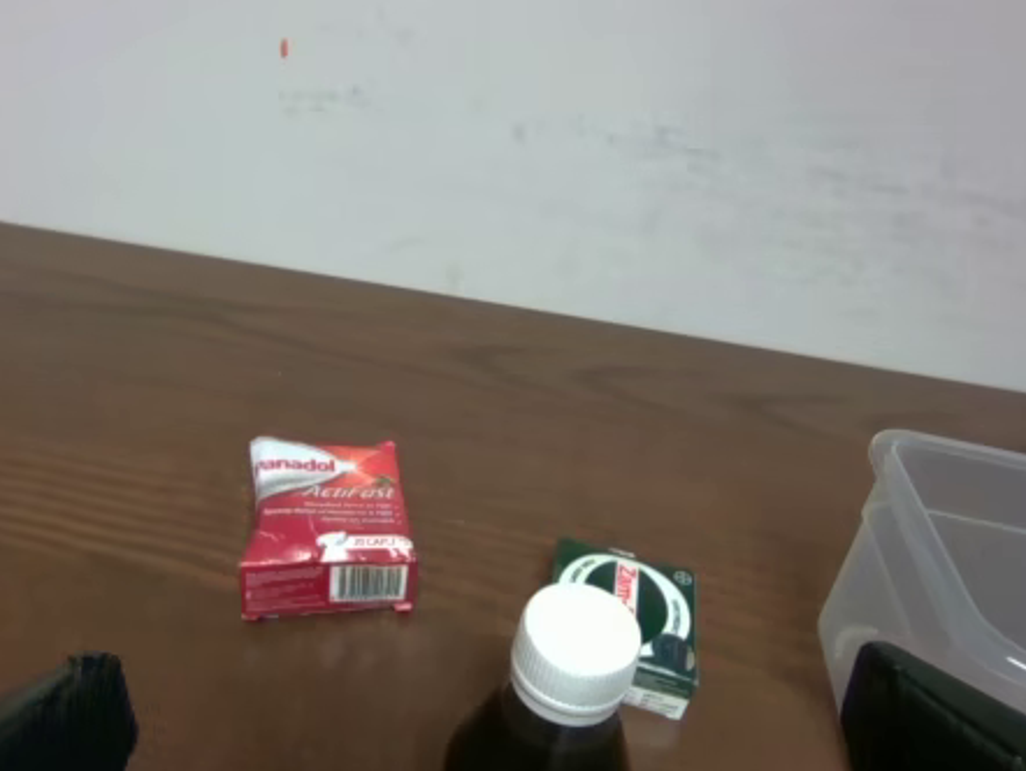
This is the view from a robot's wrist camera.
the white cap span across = 3 cm
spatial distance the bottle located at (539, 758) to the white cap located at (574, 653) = 3 cm
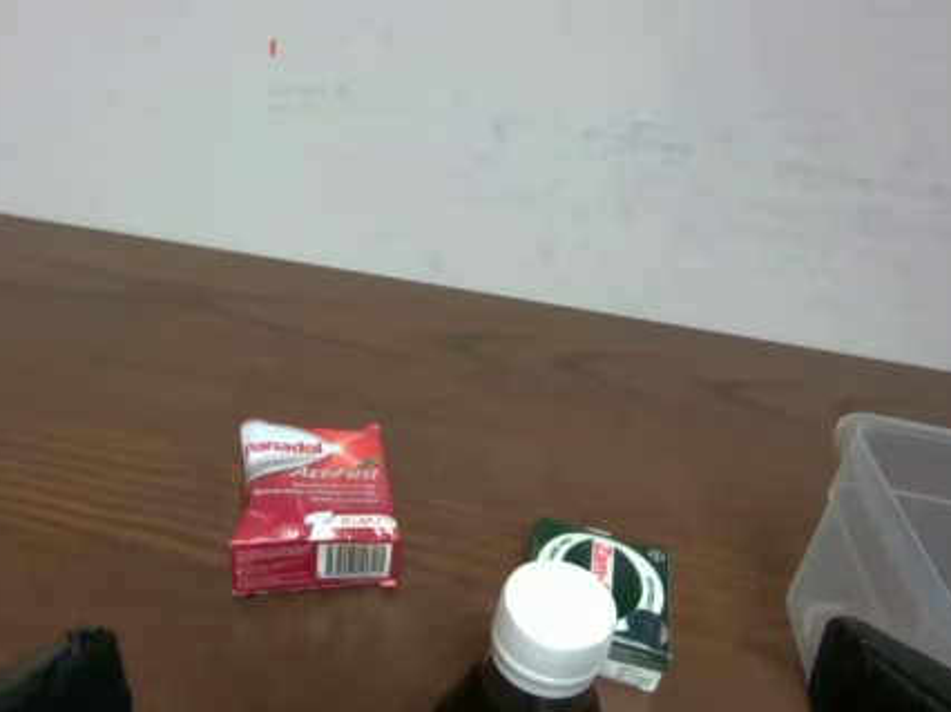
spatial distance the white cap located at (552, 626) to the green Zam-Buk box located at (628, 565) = 15 cm
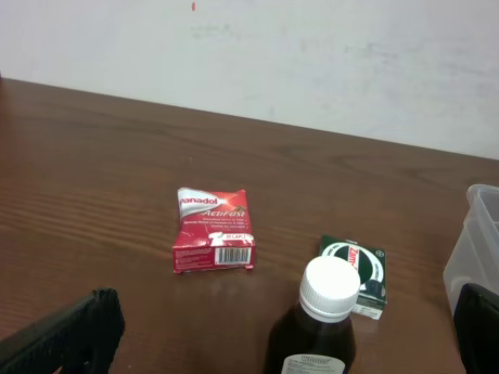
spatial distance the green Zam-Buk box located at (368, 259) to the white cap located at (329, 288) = 15 cm
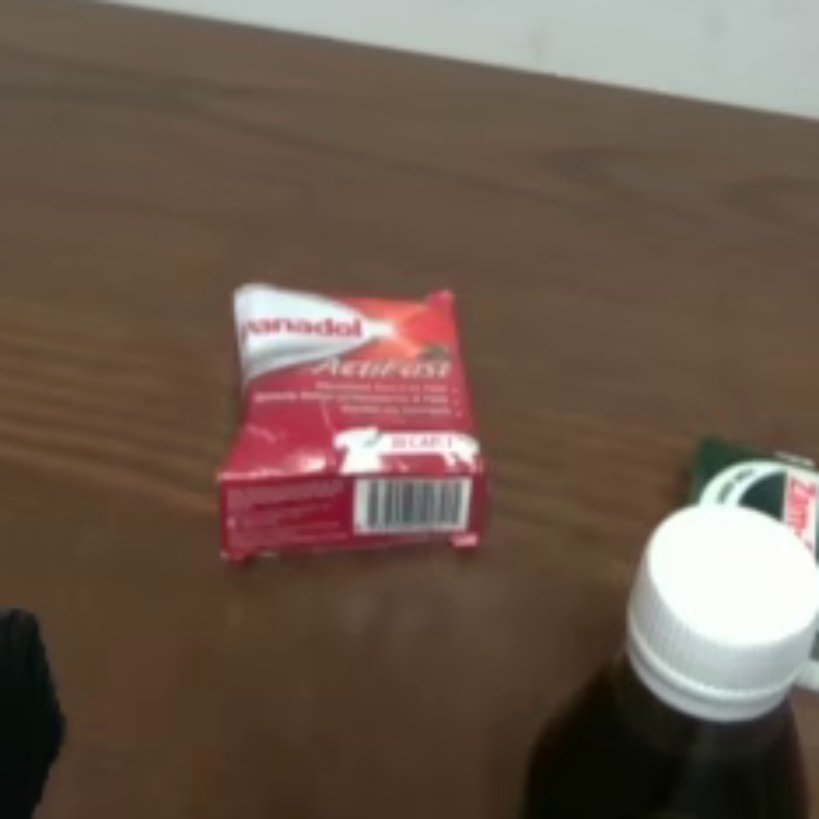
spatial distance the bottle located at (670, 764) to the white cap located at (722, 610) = 3 cm
